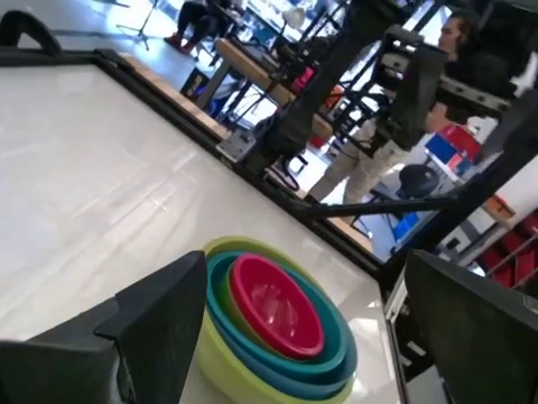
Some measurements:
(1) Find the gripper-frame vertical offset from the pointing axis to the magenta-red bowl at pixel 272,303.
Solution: down: 15.6 centimetres
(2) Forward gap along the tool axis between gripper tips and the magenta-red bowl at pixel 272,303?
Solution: 20.4 centimetres
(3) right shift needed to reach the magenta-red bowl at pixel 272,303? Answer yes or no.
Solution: no
